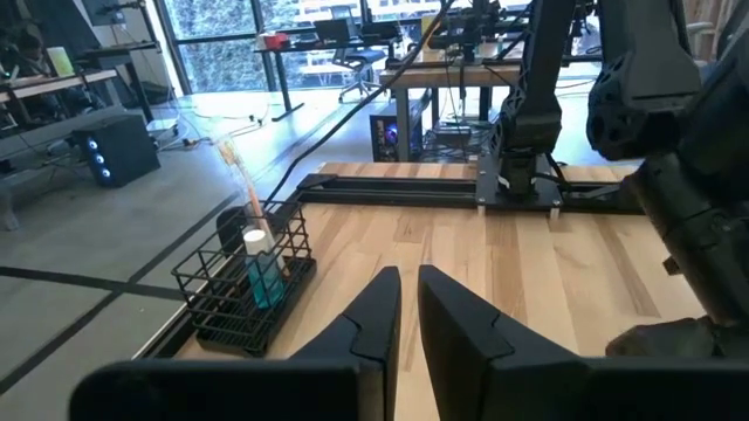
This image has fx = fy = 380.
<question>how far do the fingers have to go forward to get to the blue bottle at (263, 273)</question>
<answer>approx. 0.25 metres</answer>
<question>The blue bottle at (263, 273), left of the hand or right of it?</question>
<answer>left</answer>
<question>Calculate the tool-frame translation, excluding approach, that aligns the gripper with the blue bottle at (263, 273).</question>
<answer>left: 0.13 metres / down: 0.13 metres</answer>
